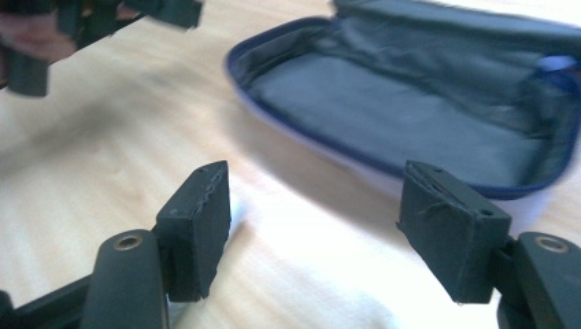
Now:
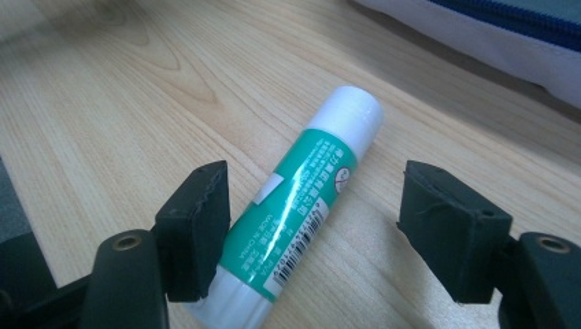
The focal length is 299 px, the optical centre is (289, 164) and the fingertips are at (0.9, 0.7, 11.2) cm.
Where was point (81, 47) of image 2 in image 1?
[50, 158]
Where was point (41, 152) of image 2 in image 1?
[5, 251]
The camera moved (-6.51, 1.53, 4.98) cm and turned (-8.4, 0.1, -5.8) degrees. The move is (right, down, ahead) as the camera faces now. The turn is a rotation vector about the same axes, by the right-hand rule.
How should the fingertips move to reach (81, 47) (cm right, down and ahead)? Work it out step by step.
Same point in image 1: (50, 158)
Lens distortion: small
Without the rotation = (50, 158) rotated by (8.4, -0.1, 5.8) degrees = (48, 89)
Shift in y = 89 − 47 = 42 px
Pixels from centre = 89 − 164 = -75 px
Depth = (focal length × move down − pixels from centre × move ahead) / shift = (299 × 1.53 − (-75) × 4.98) / 42 = (457.47 − (-373.5)) / 42 = 830.97 / 42 = 19.8 cm
Right of the camera ≈ -14.0 cm
Down from the camera ≈ -7.8 cm
From the fingertips = (right, down, depth) − fingertips = (-14.0, -7.8, 19.8) − (0.9, 0.7, 11.2) = (-14.9, -8.5, 8.6) cm
Would the fingertips close on that exact spot? no
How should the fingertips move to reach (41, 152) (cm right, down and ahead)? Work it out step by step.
Same point in image 1: (5, 251)
Lens distortion: small
Without the rotation = (5, 251) rotated by (8.4, -0.1, 5.8) degrees = (6, 177)
Shift in x = 6 − 41 = -35 px
Pixels from centre = 6 − 289 = -283 px
Depth = (focal length × move right − pixels from centre × move ahead) / shift = (299 × (-6.51) − (-283) × 4.98) / (-35) = (-1946.49 − (-1409.34)) / (-35) = -537.15 / (-35) = 15.3 cm
Right of the camera = (x − centre x) × depth / focal length = (41 − 289) × 15.3 / 299 = -12.7 cm
Down from the camera = (y − centre y) × depth / focal length = (152 − 164) × 15.3 / 299 = -0.6 cm
From the fingertips = (right, down, depth) − fingertips = (-12.7, -0.6, 15.3) − (0.9, 0.7, 11.2) = (-13.6, -1.3, 4.1) cm
Would the fingertips close on that exact spot? no
